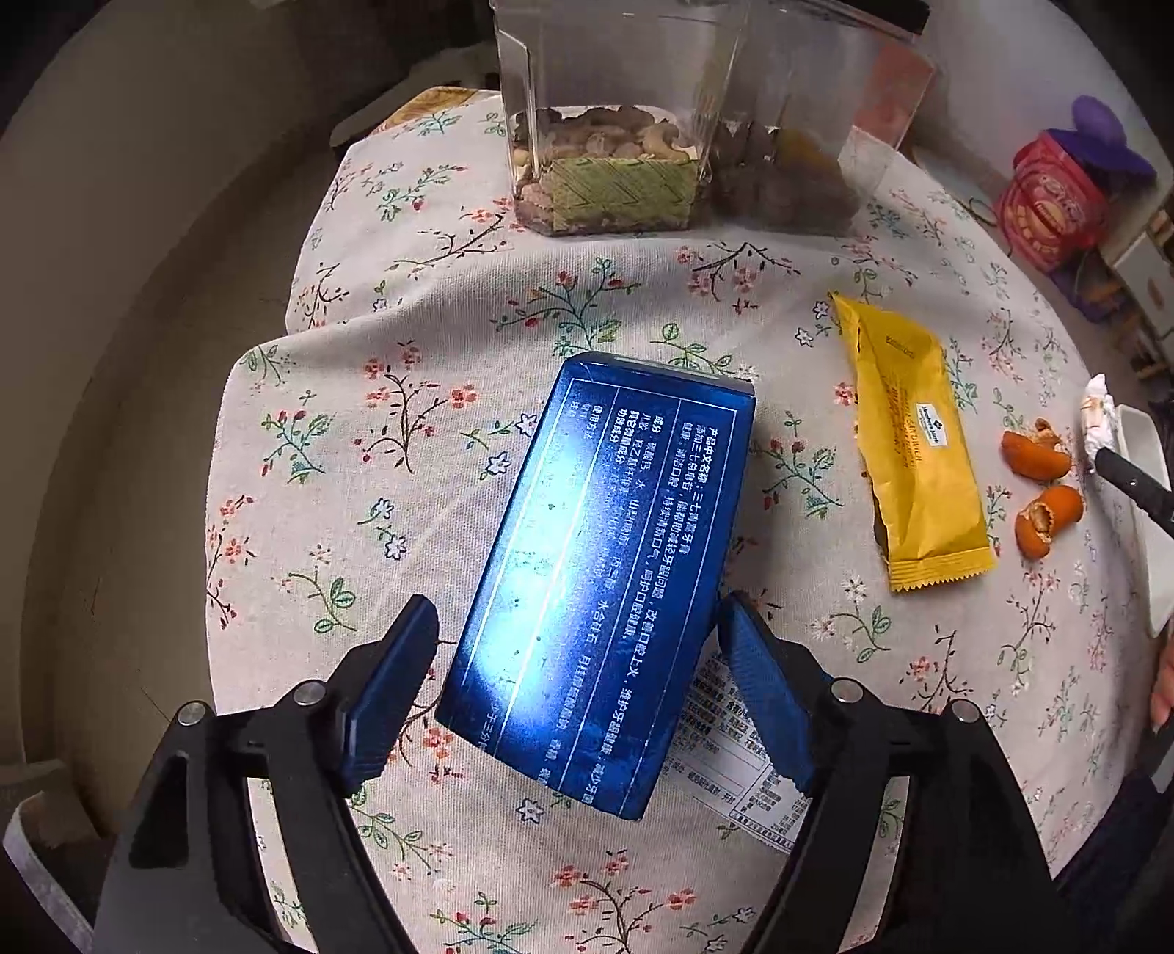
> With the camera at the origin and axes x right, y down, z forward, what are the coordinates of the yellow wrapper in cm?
(14.0, -2.4, 15.2)
